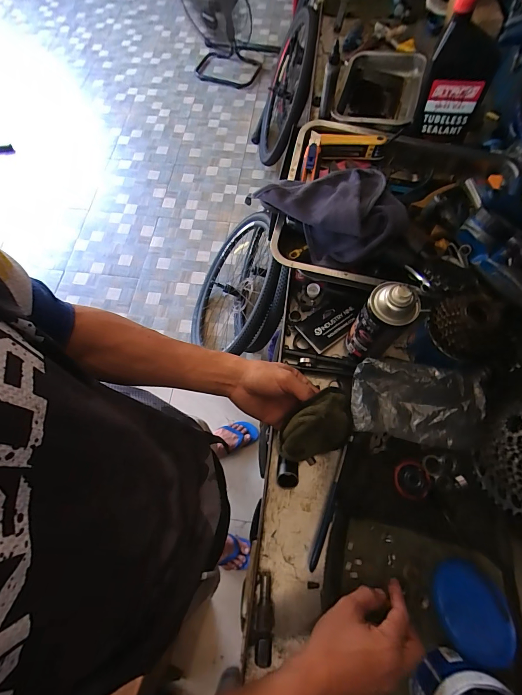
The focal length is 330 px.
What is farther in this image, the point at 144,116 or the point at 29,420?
the point at 144,116

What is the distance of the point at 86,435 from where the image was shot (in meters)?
0.258

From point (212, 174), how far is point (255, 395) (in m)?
1.842

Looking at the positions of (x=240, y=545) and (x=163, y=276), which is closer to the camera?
(x=240, y=545)

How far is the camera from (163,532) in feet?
1.132

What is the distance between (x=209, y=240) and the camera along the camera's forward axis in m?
1.745

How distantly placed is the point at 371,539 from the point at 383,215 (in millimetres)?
461

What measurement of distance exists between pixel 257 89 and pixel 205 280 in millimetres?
1411

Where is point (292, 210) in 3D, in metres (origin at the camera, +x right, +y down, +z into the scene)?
(0.050, -0.214, 0.508)

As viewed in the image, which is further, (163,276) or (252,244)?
(163,276)

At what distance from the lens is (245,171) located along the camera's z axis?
1890mm

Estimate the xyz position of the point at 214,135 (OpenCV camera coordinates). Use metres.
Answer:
(-0.282, -1.291, 1.991)

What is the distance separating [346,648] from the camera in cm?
32.8

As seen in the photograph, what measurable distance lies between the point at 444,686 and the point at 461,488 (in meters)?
0.217

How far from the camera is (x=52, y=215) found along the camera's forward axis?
192.6cm

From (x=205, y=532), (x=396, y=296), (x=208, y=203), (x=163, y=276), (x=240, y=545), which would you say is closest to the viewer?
(x=396, y=296)

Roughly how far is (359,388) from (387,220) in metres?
0.256

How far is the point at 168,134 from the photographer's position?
79.55 inches

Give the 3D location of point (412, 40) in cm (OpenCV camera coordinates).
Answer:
(39.0, -79.0, 84.0)

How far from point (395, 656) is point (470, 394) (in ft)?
1.068

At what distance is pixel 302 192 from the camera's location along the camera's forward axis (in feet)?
1.699

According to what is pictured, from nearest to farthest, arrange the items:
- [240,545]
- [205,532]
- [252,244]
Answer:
[205,532] < [240,545] < [252,244]

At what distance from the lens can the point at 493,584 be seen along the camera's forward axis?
1.381 ft
